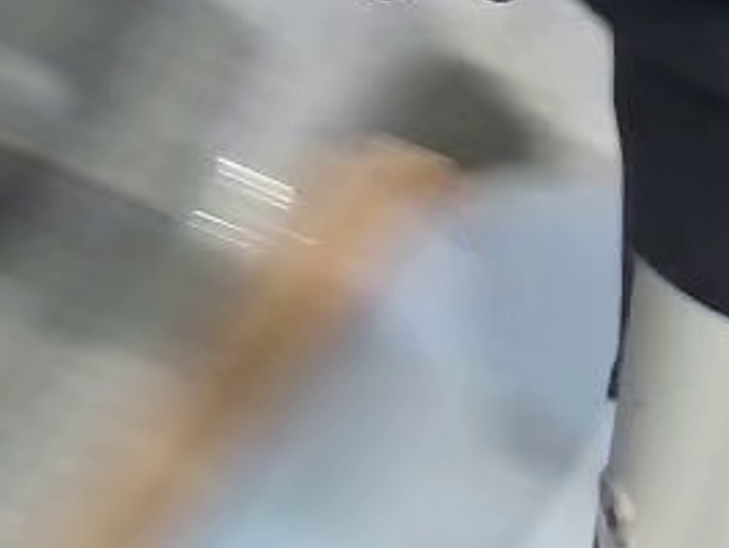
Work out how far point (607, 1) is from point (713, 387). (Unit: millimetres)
Estimated: 48 millimetres.

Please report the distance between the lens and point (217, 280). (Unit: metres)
Estimated at 0.567 metres.

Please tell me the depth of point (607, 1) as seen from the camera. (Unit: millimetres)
It's roughly 76 millimetres from the lens.

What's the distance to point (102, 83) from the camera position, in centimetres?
52.4 centimetres.

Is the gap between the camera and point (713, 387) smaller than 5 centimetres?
Nope

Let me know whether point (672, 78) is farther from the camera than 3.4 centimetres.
Yep

